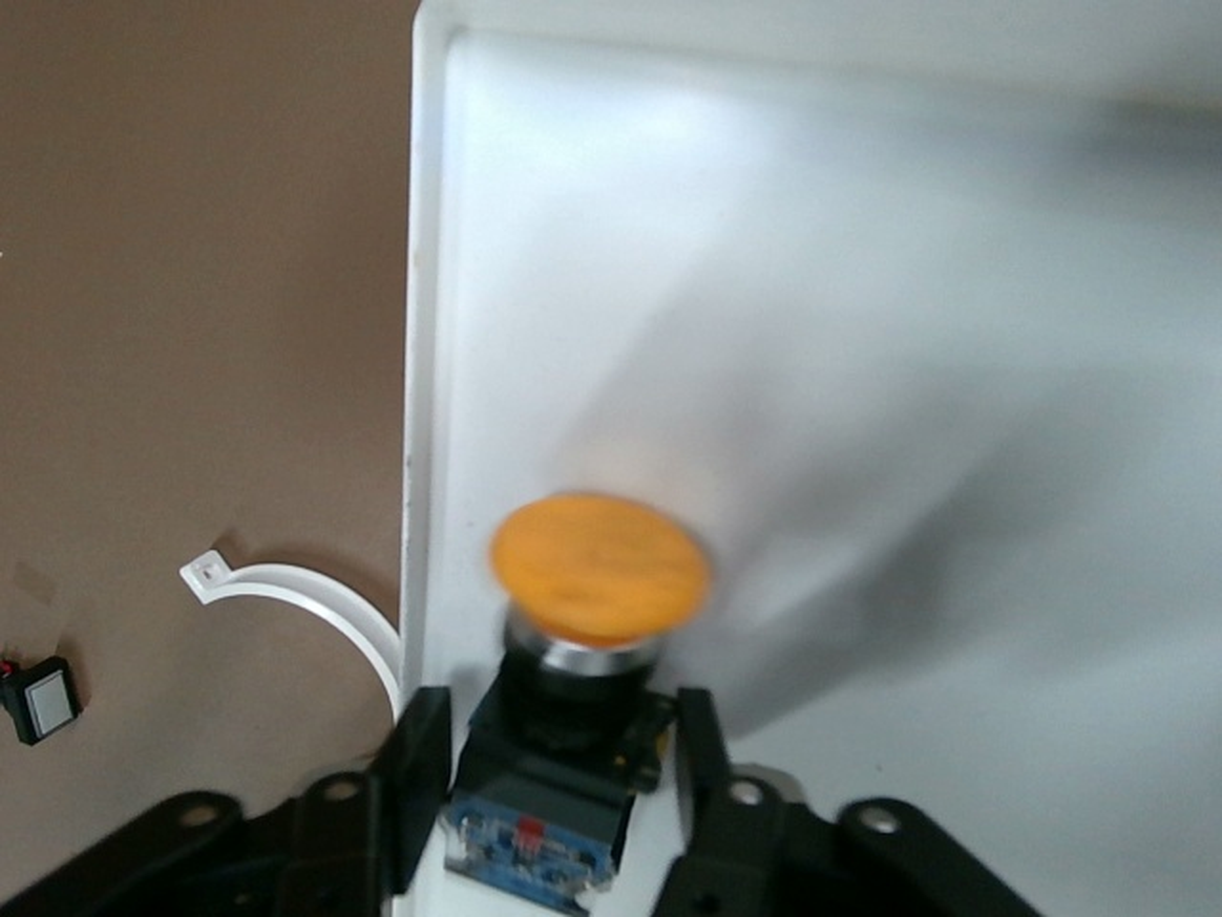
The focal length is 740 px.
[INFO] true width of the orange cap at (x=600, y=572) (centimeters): 4.3
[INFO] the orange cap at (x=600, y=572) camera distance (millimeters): 147
